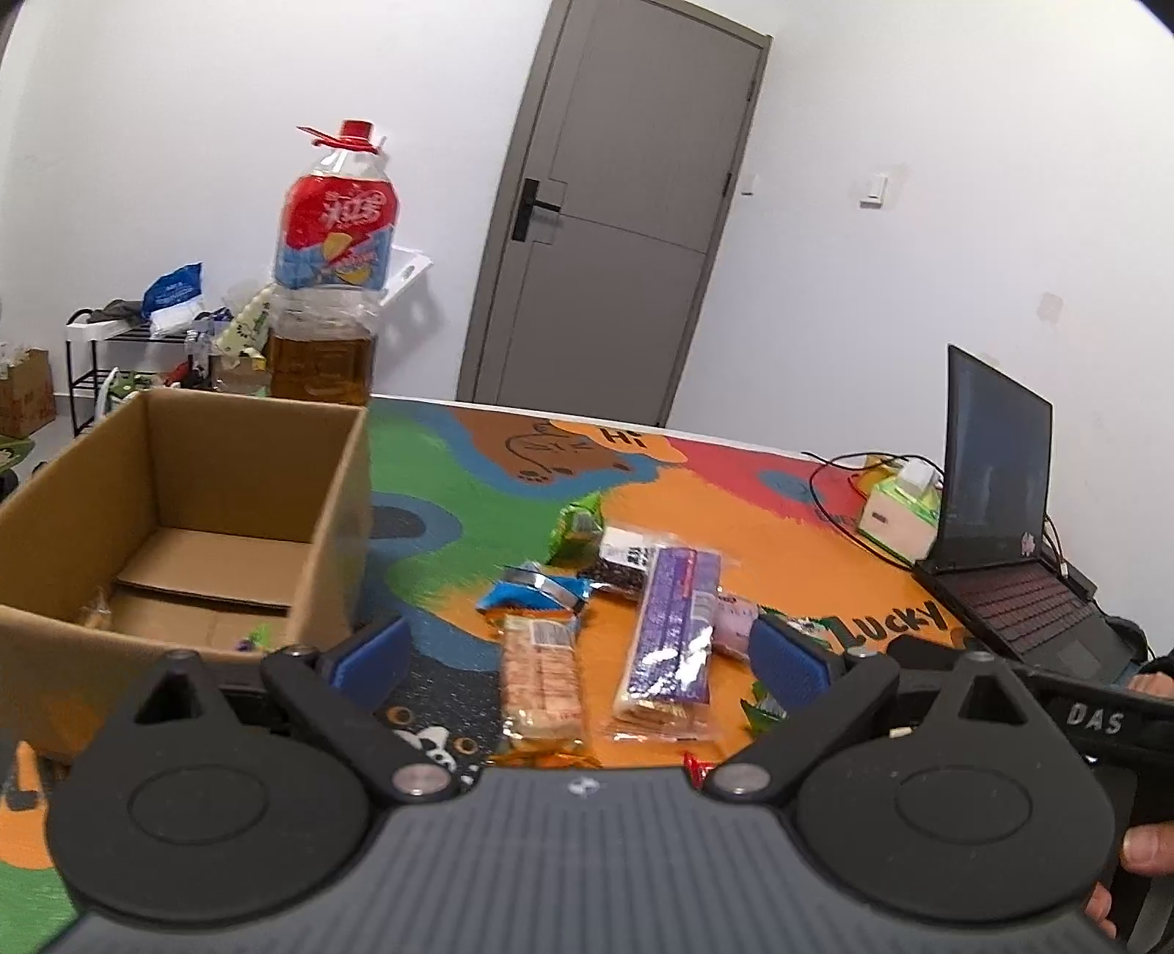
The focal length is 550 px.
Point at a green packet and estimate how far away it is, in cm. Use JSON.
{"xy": [577, 534], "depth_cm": 36.8}
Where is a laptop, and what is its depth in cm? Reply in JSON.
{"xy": [984, 568], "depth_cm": 51.2}
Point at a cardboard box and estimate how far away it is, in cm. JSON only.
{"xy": [218, 514], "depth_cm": 28.9}
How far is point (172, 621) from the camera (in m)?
0.221
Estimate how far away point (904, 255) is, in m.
1.066
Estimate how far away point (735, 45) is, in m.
1.537
